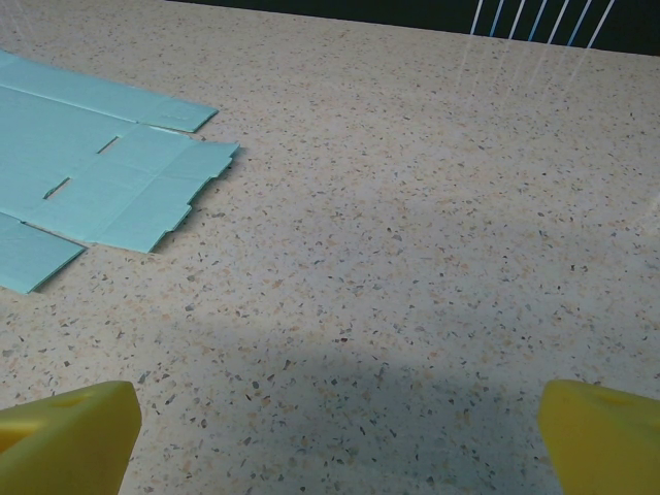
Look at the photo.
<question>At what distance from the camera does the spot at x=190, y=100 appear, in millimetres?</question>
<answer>about 303 millimetres</answer>
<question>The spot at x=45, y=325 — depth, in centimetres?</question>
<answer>about 18 centimetres</answer>
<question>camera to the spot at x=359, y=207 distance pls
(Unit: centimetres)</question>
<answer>about 24 centimetres</answer>
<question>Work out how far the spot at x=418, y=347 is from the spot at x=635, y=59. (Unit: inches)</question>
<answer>about 15 inches</answer>
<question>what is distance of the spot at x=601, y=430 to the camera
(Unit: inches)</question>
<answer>about 3 inches</answer>
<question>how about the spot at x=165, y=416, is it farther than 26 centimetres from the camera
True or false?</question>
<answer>false</answer>
